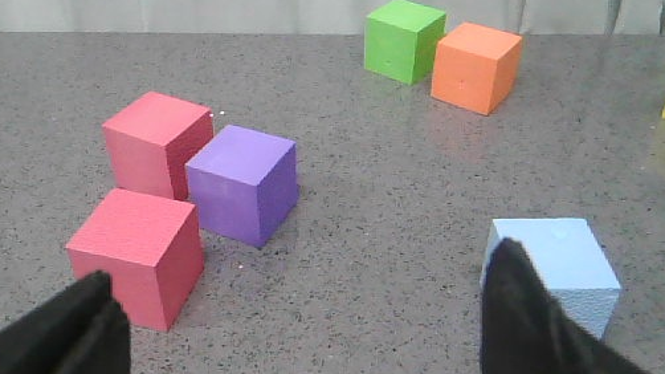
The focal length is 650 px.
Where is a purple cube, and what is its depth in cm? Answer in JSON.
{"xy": [243, 177], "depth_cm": 45.5}
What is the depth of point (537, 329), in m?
0.09
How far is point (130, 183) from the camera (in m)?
0.53
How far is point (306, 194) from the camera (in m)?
0.54
